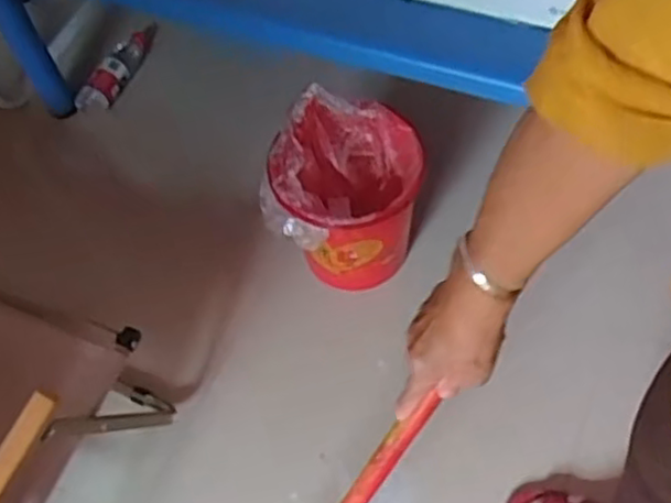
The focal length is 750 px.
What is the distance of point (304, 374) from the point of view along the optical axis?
1.303 m

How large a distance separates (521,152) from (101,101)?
4.128ft

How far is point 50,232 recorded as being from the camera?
1.654 metres

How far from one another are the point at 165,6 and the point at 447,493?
2.722 feet

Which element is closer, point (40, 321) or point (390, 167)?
point (40, 321)

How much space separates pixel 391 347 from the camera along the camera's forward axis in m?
1.315

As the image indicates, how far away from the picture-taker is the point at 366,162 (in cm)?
130.2

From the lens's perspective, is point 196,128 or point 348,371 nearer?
point 348,371

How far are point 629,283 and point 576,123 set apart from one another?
0.785 m

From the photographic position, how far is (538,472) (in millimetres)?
1178

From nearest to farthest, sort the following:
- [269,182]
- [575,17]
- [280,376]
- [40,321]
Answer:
[575,17] < [40,321] < [269,182] < [280,376]

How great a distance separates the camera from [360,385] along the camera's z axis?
1299 mm

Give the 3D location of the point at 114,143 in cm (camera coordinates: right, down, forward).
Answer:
(-47.8, -23.3, 163.3)

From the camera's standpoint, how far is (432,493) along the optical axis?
115.9 cm

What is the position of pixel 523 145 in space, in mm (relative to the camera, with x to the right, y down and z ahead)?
(113, -64, 452)

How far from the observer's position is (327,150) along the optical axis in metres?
1.258

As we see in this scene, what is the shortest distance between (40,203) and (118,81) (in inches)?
12.31

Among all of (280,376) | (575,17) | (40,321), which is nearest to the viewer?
(575,17)

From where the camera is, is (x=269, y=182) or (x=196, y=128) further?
(x=196, y=128)

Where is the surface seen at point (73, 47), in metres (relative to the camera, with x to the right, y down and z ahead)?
(-0.557, -0.433, 1.609)

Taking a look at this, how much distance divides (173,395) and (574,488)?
2.197ft

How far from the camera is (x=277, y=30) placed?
100.8 cm

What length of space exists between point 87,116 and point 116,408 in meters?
0.667
